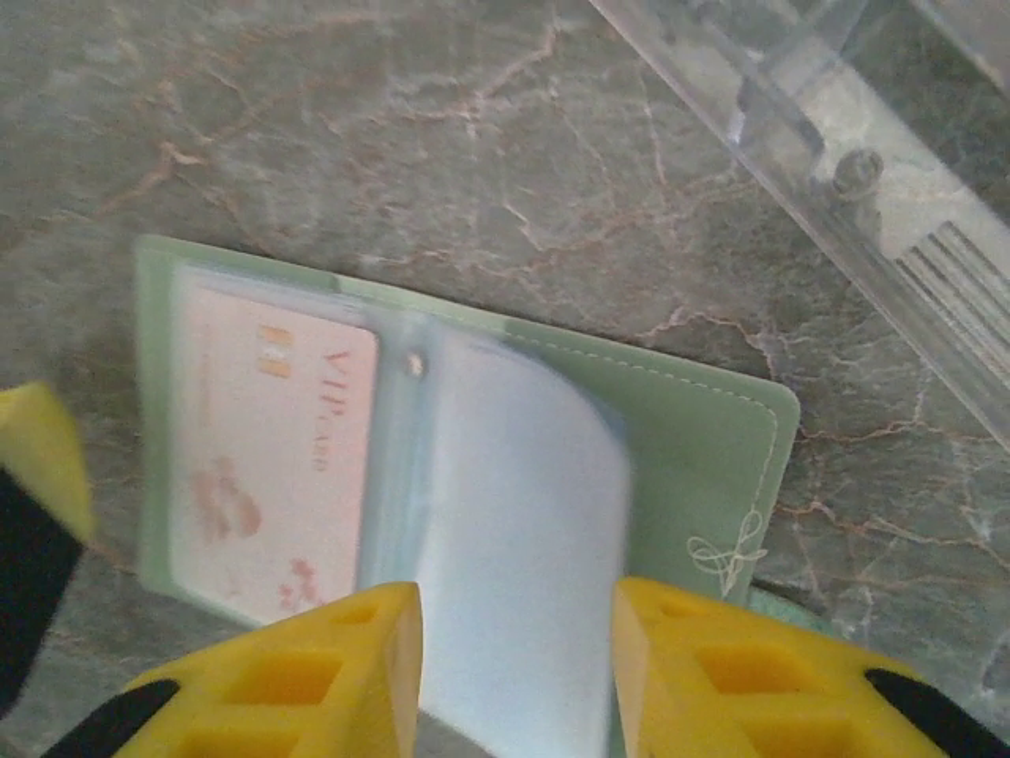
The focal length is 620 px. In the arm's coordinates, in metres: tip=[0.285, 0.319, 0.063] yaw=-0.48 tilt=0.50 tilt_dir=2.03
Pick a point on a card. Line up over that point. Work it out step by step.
Card: at (275, 387)
Spot straight below the gripper: (587, 518)
Error right in the picture ≈ -0.075 m
Error up in the picture ≈ 0.023 m
Picture right, in the arm's axes = (cos(yaw), sin(yaw)) = (cos(-0.48), sin(-0.48)) = (0.887, -0.462)
Picture up, in the arm's axes = (-sin(yaw), cos(yaw)) = (0.462, 0.887)
Move = error right × picture right + error up × picture up = -0.075 × (0.887, -0.462) + 0.023 × (0.462, 0.887) = (-0.056, 0.055) m
New position = tip + move = (0.285, 0.319) + (-0.056, 0.055) = (0.229, 0.374) m
Length of the move = √((-0.056)² + 0.055²) = 0.078 m
Lined up to begin with (within 0.02 m)? 0.078 ≥ 0.02, so no
